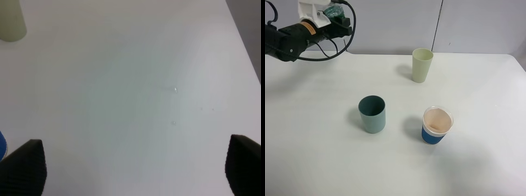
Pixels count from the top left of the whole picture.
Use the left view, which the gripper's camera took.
In your own frame, how far and which ways do you need to move to touch the pale green cup at pixel (12, 22), in centimetres? No need to be exact.
left 20, up 3 and forward 36
How long is a straight line from the fingertips to the blue cup at pixel (2, 147), in centimetres? No need to be exact. Leave out the unit.
27
